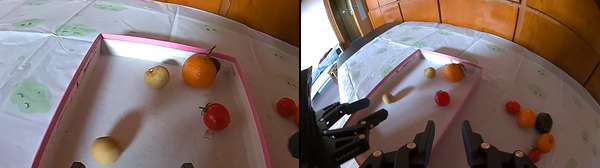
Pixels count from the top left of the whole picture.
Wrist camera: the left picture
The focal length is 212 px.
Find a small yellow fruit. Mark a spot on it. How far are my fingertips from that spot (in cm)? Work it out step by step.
Where the fingertips would meet: at (131, 166), depth ≈ 13.1 cm
Small yellow fruit: at (105, 150), depth ≈ 16.9 cm
Ahead = object depth - fingertip depth = 16.9 - 13.1 = 3.8 cm
Right of the fingertips ≈ -2.1 cm
Down from the fingertips ≈ -0.3 cm
Total distance = √(ahead² + right² + down²) = √(3.8² + (-2.1)² + (-0.3)²) = 4.4 cm
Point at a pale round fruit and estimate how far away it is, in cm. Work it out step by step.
Location: (157, 77)
Edge pixels: (145, 82), (169, 72)
Size in pixels = √((169 - 145)² + (82 - 72)²) = 26 px
Real size ≈ 2.9 cm
Depth = focal length · real size / size in pixels = 212 · 2.9 / 26 = 23.6 cm
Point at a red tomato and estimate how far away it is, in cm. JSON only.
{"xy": [216, 116], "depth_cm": 19.5}
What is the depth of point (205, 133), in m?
0.207
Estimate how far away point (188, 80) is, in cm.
24.1
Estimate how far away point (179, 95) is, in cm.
23.9
